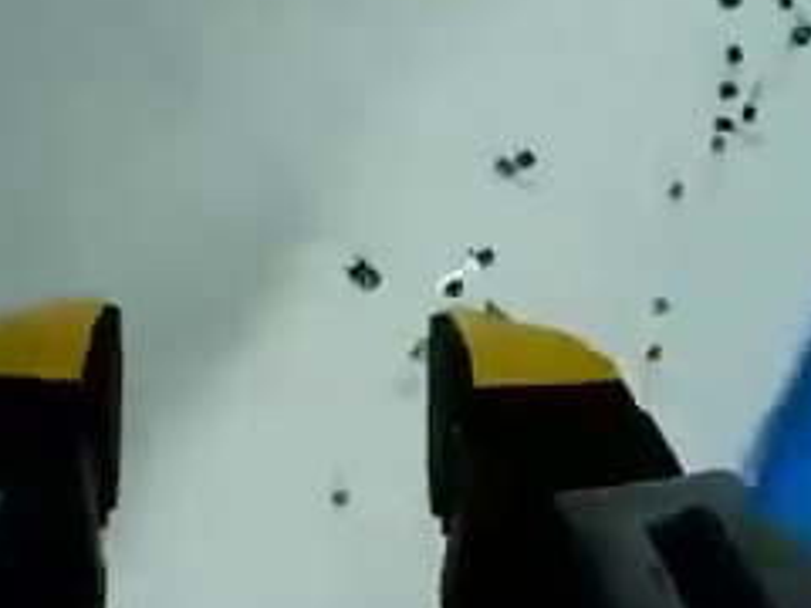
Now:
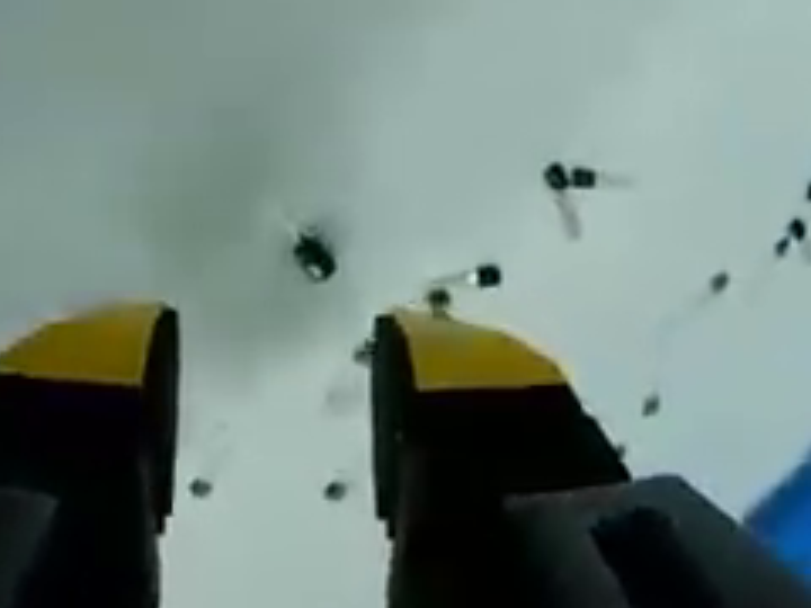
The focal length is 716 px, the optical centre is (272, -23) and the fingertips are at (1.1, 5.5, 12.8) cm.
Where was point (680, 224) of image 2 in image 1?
[619, 159]
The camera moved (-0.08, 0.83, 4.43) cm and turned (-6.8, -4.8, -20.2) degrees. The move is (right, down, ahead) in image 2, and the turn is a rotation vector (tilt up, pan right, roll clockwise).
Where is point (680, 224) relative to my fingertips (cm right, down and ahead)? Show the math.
Same point in image 1: (619, 159)
Lens distortion: too large to triangulate
Depth ≈ 14.4 cm
Right of the camera ≈ 9.8 cm
Down from the camera ≈ 5.9 cm
Offset = (right, down, depth) - fingertips = (9.8, 5.9, 14.4) - (1.1, 5.5, 12.8) = (8.7, 0.4, 1.6) cm
Would the fingertips close on that exact spot? no
